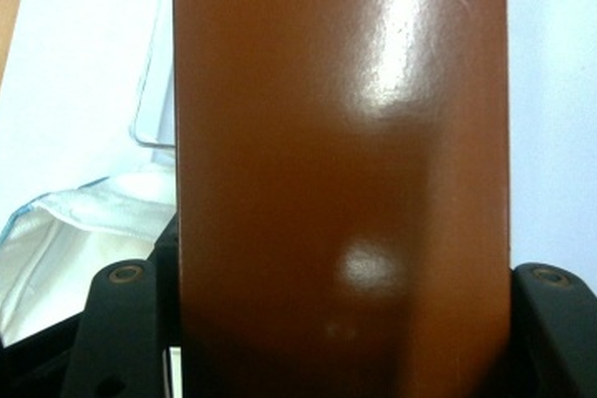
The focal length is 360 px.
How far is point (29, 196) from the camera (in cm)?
29.7
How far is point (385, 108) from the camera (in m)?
0.068
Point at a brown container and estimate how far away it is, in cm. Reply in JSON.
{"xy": [340, 191], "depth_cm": 7.0}
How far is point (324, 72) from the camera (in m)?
0.068
